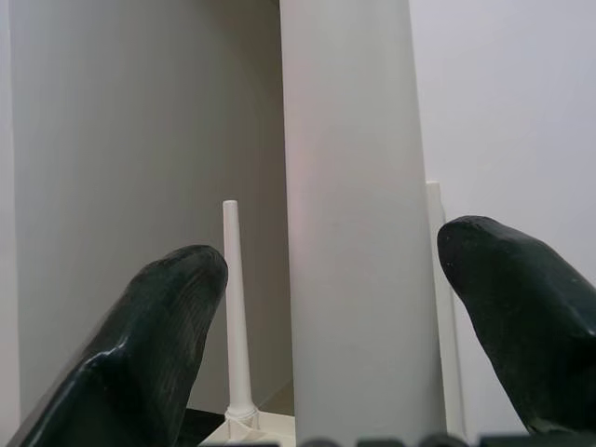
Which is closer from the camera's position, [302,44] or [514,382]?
[514,382]

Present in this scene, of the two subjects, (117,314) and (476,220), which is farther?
(476,220)

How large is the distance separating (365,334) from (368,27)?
3.06 inches

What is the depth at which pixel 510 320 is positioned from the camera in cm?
7.0

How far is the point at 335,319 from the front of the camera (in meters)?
0.092

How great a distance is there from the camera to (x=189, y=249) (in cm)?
9.0

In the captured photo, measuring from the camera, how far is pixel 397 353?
0.289 ft

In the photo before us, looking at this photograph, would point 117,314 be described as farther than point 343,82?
No

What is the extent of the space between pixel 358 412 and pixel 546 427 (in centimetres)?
3.7

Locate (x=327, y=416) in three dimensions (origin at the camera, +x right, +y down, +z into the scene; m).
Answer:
(0.007, 0.047, 0.089)

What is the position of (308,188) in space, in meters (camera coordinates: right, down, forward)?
(0.003, -0.008, 0.099)

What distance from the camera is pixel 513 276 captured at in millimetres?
70

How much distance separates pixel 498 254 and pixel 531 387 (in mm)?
24

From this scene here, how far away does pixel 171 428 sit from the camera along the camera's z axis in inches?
2.60

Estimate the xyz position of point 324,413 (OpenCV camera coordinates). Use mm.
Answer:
(6, 46, 89)

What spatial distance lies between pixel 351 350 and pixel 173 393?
0.042 m

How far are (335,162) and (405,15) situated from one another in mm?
45

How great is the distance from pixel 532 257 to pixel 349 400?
0.166ft

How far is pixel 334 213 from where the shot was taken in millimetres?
95

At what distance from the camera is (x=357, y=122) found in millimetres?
95

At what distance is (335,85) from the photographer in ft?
0.319
